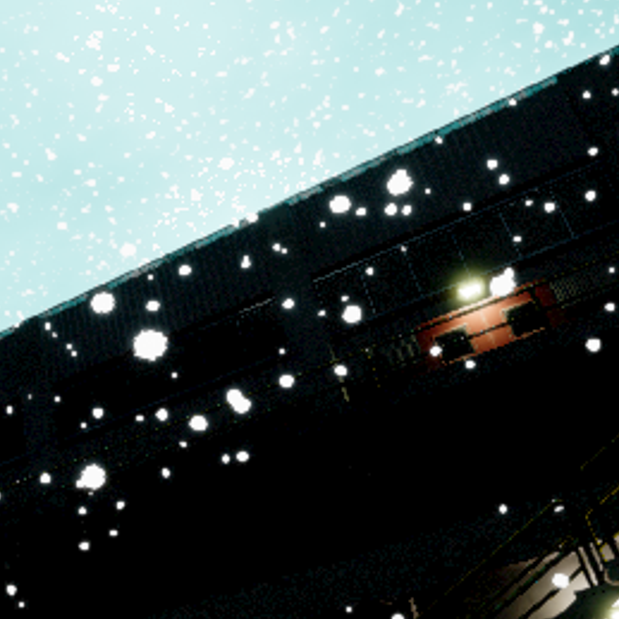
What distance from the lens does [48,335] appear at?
2178cm

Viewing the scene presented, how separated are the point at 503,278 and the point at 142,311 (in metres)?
16.9

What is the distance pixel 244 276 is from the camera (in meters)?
20.5

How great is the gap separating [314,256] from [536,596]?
30.9 ft

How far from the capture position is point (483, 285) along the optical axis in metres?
18.4

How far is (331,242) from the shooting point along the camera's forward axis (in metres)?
20.1

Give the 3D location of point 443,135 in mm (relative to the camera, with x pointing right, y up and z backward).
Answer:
(3116, 4261, -20286)

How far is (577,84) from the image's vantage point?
19.5 m

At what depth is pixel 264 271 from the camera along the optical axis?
66.7 ft

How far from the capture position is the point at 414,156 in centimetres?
2031

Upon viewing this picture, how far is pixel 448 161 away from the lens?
20.0m

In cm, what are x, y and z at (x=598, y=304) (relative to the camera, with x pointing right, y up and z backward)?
(592, 0, -1742)

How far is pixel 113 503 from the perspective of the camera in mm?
15317

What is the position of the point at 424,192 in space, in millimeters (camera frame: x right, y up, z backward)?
(2614, 2791, -19799)
